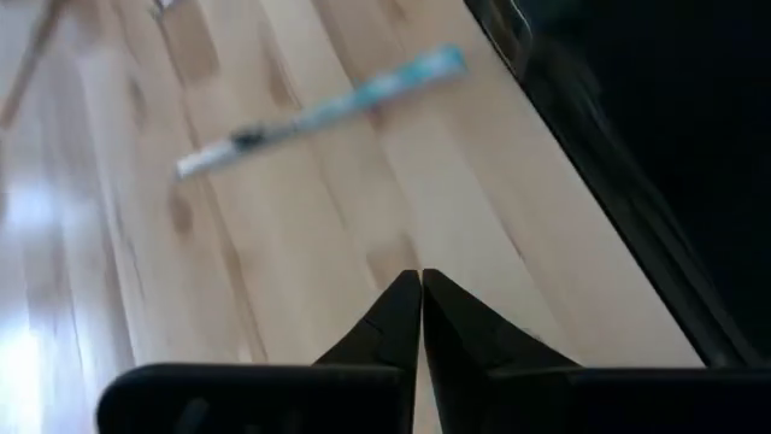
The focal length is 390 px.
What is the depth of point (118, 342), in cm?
27.4
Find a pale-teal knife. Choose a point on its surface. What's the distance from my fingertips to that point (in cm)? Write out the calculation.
Where the fingertips would meet: pixel (424, 288), depth ≈ 11.0 cm
Pale-teal knife: pixel (325, 109), depth ≈ 26.6 cm
Ahead = object depth - fingertip depth = 26.6 - 11.0 = 15.6 cm
Right of the fingertips ≈ -5.2 cm
Down from the fingertips ≈ -9.5 cm
Straight-line distance = √(ahead² + right² + down²) = √(15.6² + (-5.2)² + (-9.5)²) = 19.0 cm
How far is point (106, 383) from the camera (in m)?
0.270
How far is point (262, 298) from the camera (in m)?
0.250
